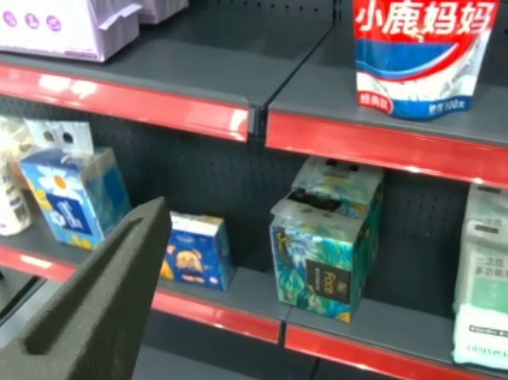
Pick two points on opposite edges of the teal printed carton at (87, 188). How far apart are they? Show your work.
Physical size: about 14.6 cm
Edge pixels: (43, 210), (119, 173)
Size in the image = sqrt((119 - 43)^2 + (210 - 173)^2) = 85 px
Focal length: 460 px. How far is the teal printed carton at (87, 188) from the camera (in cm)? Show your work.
Distance = focal length * physical size / size in the image = 460 * 14.6 / 85 = 79.0 cm
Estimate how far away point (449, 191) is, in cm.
84.3
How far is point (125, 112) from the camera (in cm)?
55.6
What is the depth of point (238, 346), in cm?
108.6
